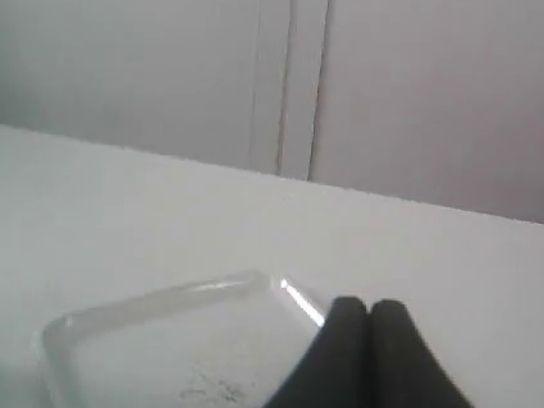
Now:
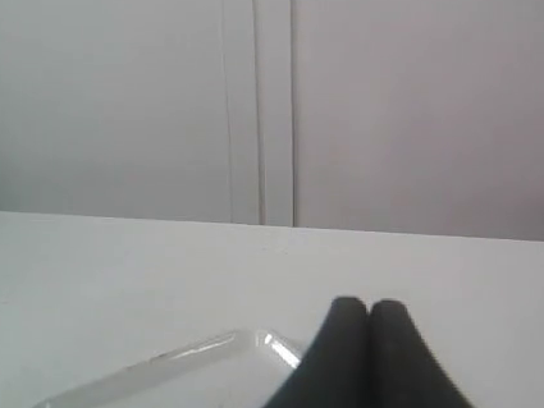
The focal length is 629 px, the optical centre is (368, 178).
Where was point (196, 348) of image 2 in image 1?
[215, 284]
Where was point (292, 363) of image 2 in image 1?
[306, 310]
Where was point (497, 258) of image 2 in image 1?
[511, 237]
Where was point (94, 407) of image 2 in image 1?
[114, 326]
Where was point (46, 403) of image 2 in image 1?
[68, 317]
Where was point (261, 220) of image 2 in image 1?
[278, 172]
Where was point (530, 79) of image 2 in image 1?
out of view
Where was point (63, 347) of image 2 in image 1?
[86, 267]
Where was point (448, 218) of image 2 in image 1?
[463, 193]
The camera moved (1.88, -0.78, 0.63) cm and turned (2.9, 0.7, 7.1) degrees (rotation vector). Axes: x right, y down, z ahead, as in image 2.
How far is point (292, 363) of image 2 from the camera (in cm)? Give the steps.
In image 1: (306, 310)
Lens distortion: small
Corrected for the turn = (306, 310) rotated by (-2.9, -0.7, -7.1) degrees = (316, 351)
Parallax in x = 316 − 292 = 24 px
Pixels from centre = 316 − 368 = -52 px
Depth = (focal length × move right − pixels from centre × move ahead) / parallax = (629 × 1.88 − (-52) × 0.63) / 24 = (1182.52 − (-32.76)) / 24 = 1215.28 / 24 = 50.6 cm
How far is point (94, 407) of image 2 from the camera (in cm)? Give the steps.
In image 1: (114, 326)
Lens distortion: small
Corrected for the turn = (114, 326) rotated by (-2.9, -0.7, -7.1) degrees = (124, 392)
Parallax in x = 124 − 94 = 30 px
Pixels from centre = 124 − 368 = -244 px
Depth = (focal length × move right − pixels from centre × move ahead) / parallax = (629 × 1.88 − (-244) × 0.63) / 30 = (1182.52 − (-153.72)) / 30 = 1336.24 / 30 = 44.5 cm
